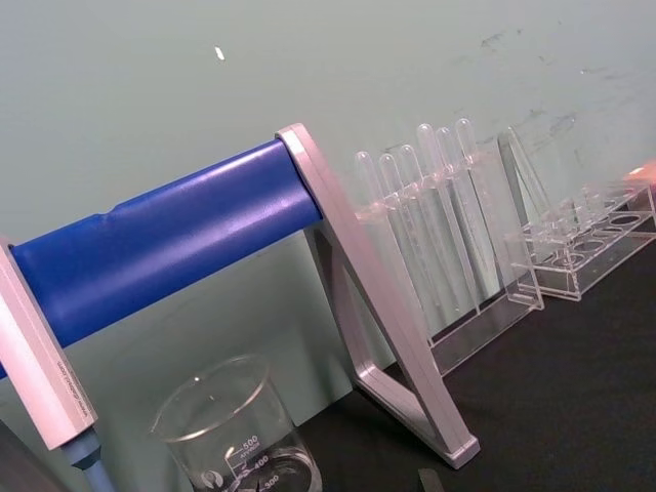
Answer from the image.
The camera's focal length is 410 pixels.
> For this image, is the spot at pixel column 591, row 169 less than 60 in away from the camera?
yes
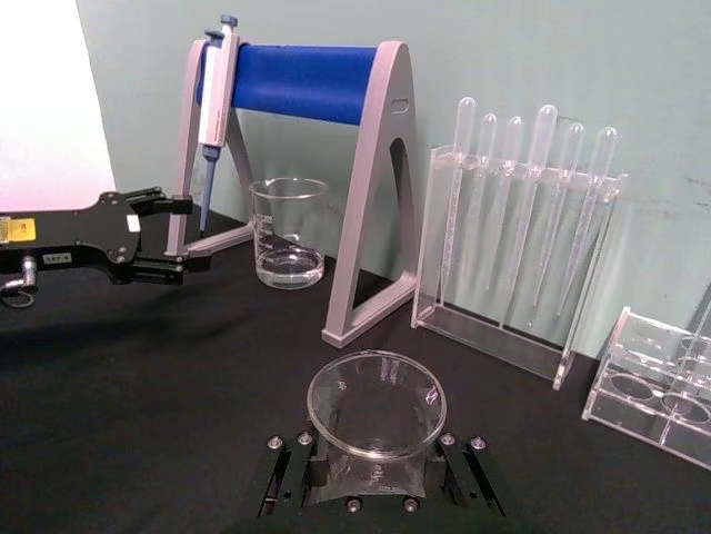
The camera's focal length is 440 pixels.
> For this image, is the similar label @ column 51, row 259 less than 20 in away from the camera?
yes
